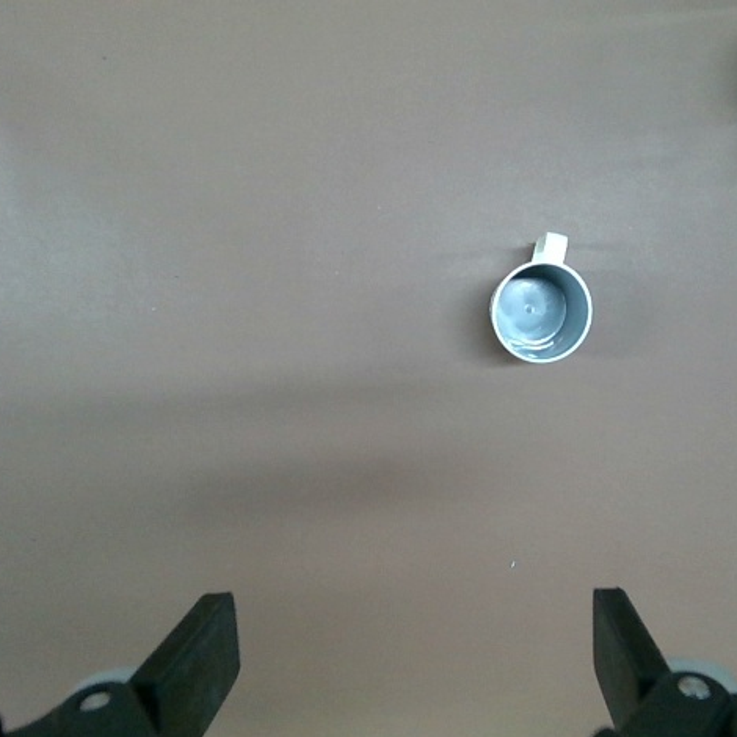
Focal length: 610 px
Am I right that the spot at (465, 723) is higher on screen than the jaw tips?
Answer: No.
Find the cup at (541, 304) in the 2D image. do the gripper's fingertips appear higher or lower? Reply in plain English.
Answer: In the 2D image, the gripper's fingertips appear lower than the cup at (541, 304).
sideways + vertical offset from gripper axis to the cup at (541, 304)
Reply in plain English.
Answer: Pointing the fingers straight at the cup at (541, 304) calls for a shift of 3.8 inches right and 3.2 inches up.
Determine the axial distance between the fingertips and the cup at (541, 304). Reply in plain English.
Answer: The axial distance from the jaws to the cup at (541, 304) is 16.8 inches.
